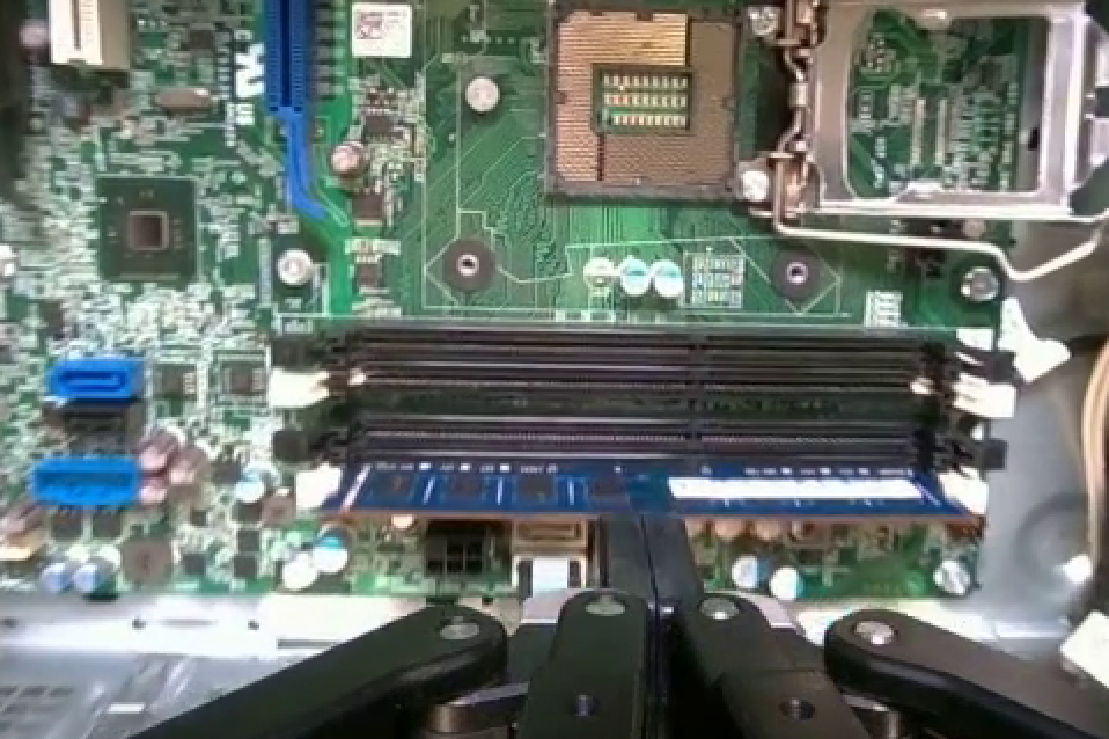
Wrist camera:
**Question:** Work out how far the ram is from the camera's viewpoint. (in inches)
**Answer:** Maybe 8 inches.

**Question:** Is the breadth of the open CPU socket smaller than 3 inches? Reply YES or NO.
**Answer:** YES

